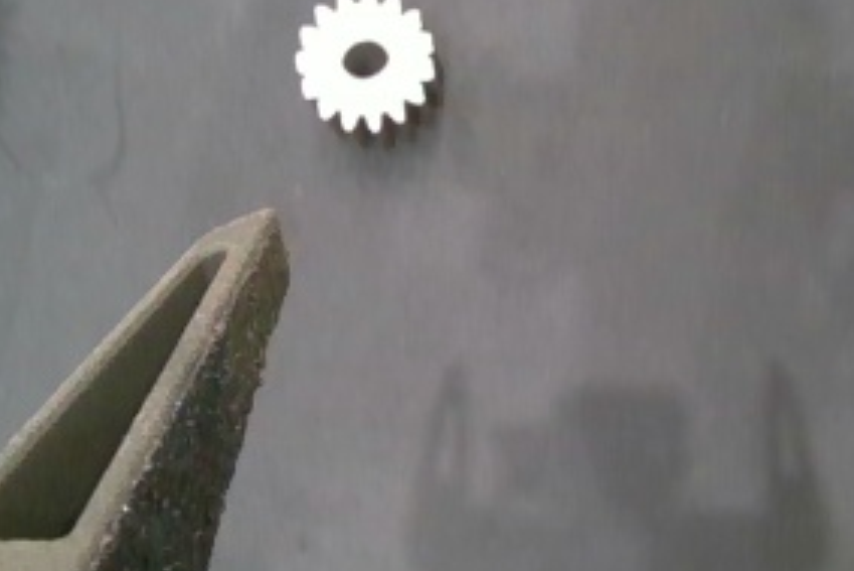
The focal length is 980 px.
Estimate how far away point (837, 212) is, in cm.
31.9
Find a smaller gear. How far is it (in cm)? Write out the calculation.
Location: (363, 61)
Endpoints: (297, 60), (433, 60)
Apparent size = 433 − 297 = 136 px
True size ≈ 4.1 cm
Depth = focal length × true size / apparent size = 980 × 4.1 / 136 = 29.5 cm
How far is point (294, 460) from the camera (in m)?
0.313
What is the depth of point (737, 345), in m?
0.315
